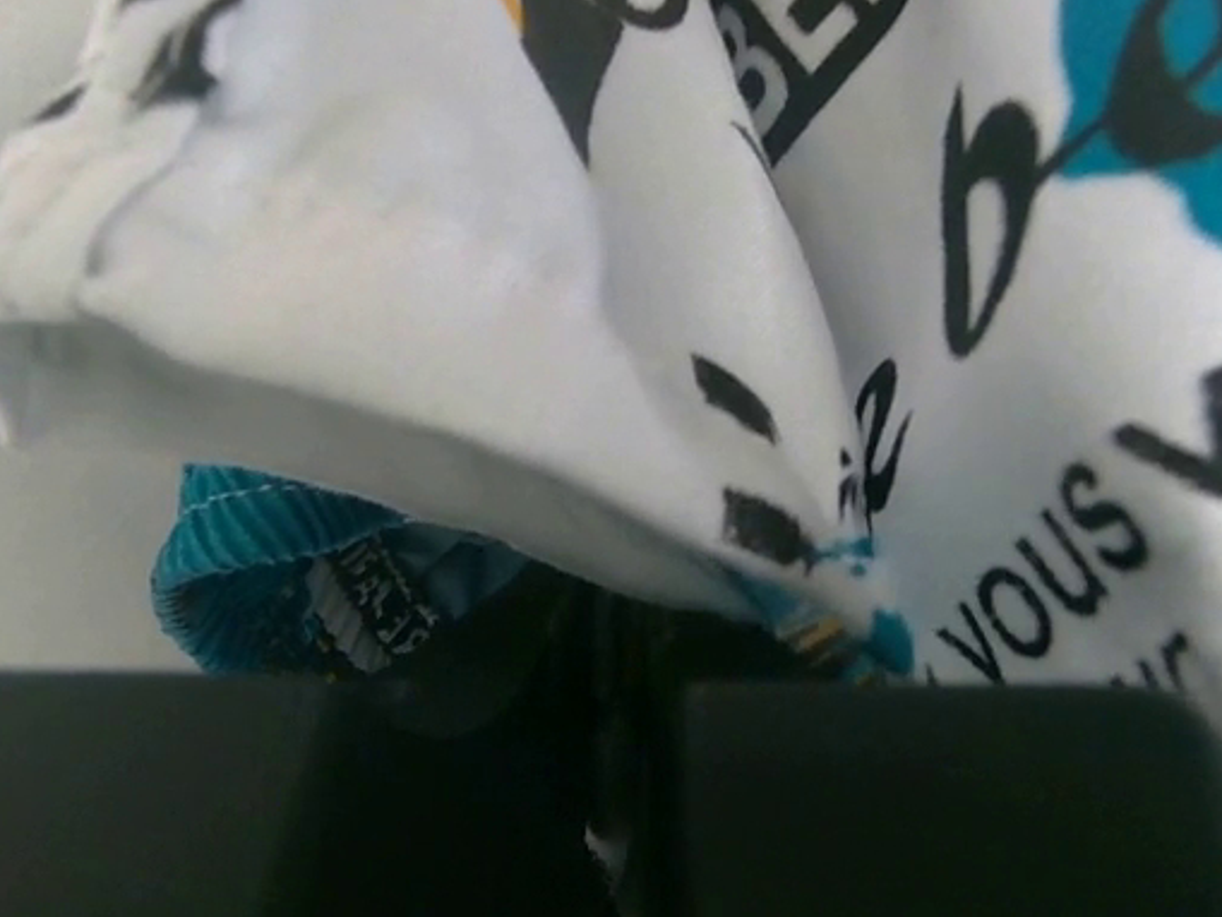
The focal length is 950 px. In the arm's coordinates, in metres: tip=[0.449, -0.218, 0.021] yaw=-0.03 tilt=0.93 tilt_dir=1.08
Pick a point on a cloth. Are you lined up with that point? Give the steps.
Cloth: pixel (394, 212)
Where the gripper would land if lowered straight down: (626, 512)
Error right in the picture ~ -0.049 m
Error up in the picture ~ 0.039 m
Picture right, in the arm's axes = (cos(yaw), sin(yaw)) = (cos(-0.03), sin(-0.03)) = (1.000, -0.030)
Picture up, in the arm's axes = (-sin(yaw), cos(yaw)) = (0.030, 1.000)
Move = error right * picture right + error up * picture up = -0.049 * (1.000, -0.030) + 0.039 * (0.030, 1.000) = (-0.048, 0.040) m
New position = tip + move = (0.449, -0.218) + (-0.048, 0.040) = (0.401, -0.178) m
Distance to move = sqrt((-0.048)**2 + 0.040**2) = 0.062 m
Lined up (within 0.02 m)? 0.062 >= 0.02, so no
